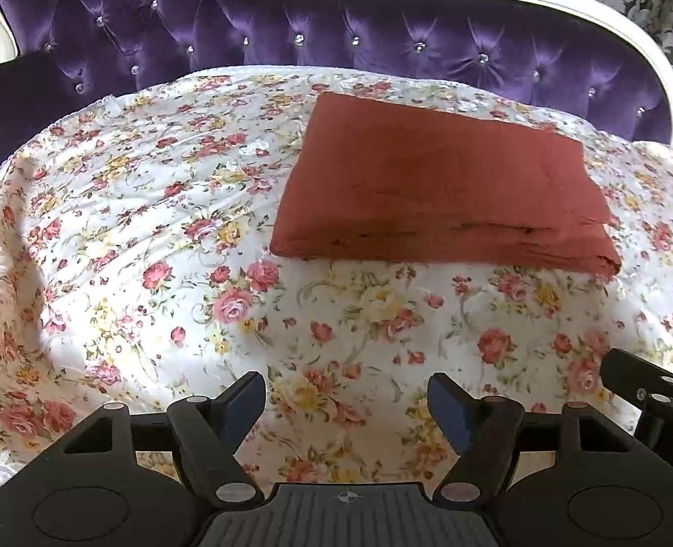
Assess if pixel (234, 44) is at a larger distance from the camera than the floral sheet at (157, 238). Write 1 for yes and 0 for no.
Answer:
1
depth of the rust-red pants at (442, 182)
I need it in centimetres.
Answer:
30 centimetres.
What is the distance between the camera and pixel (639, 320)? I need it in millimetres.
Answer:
242 millimetres.
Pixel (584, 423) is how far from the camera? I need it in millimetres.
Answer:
77 millimetres.
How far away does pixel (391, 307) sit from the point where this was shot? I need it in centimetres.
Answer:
26 centimetres.
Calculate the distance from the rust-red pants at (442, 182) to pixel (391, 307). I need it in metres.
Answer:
0.12 metres.
